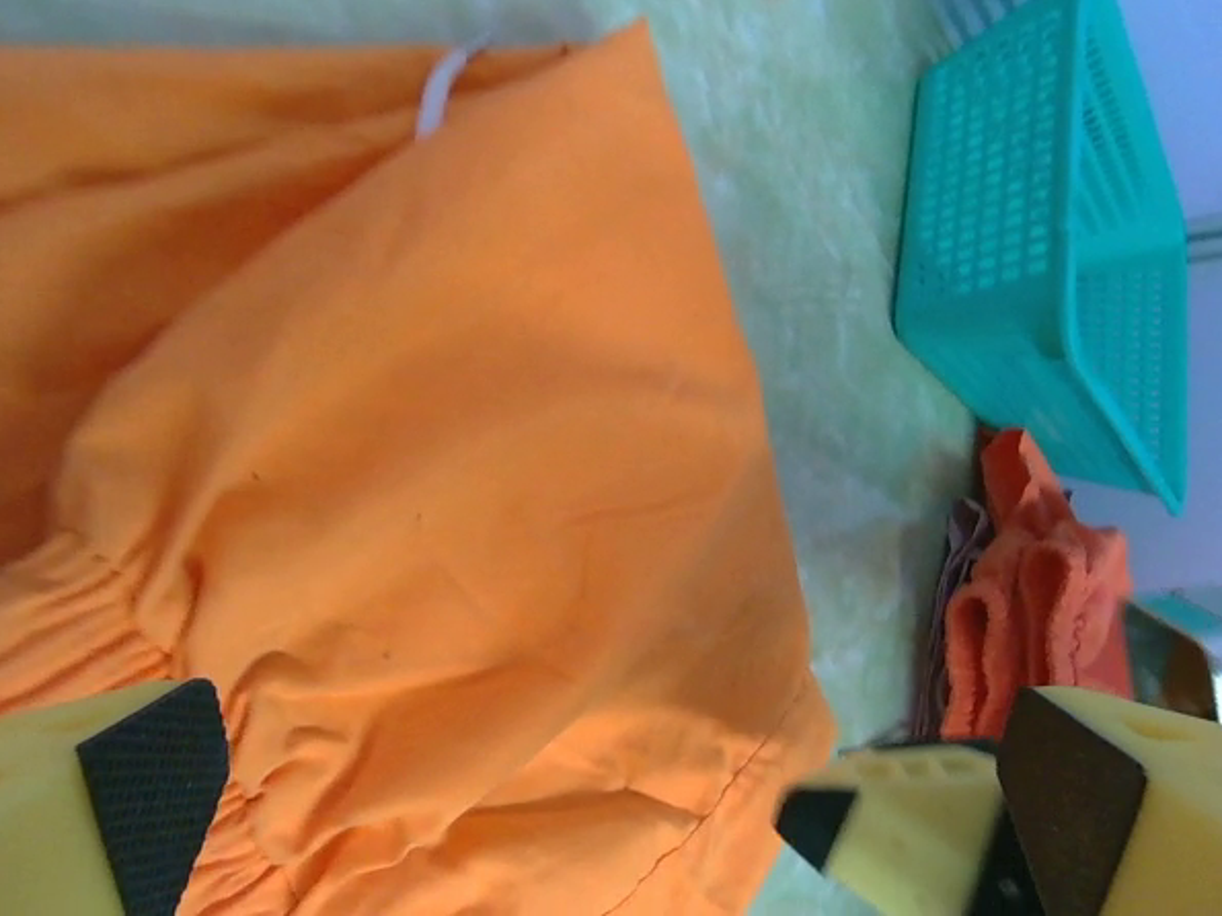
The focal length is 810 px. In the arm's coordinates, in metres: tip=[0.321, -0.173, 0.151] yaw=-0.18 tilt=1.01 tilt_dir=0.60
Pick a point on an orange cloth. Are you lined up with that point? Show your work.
Orange cloth: at (368, 424)
Going straight down, the gripper lands at: (255, 610)
Gap right in the image ≈ 0.026 m
Gap up in the image ≈ 0.039 m
Image right, in the arm's axes = (cos(yaw), sin(yaw)) = (cos(-0.18), sin(-0.18)) = (0.984, -0.179)
Image up, in the arm's axes = (-sin(yaw), cos(yaw)) = (0.179, 0.984)
Move = gap right × image right + gap up × image up = 0.026 × (0.984, -0.179) + 0.039 × (0.179, 0.984) = (0.033, 0.034) m
Target = tip + move = (0.321, -0.173) + (0.033, 0.034) = (0.354, -0.139) m
Length of the move = √(0.033² + 0.034²) = 0.047 m
Lined up (within 0.02 m)? 0.047 ≥ 0.02, so no
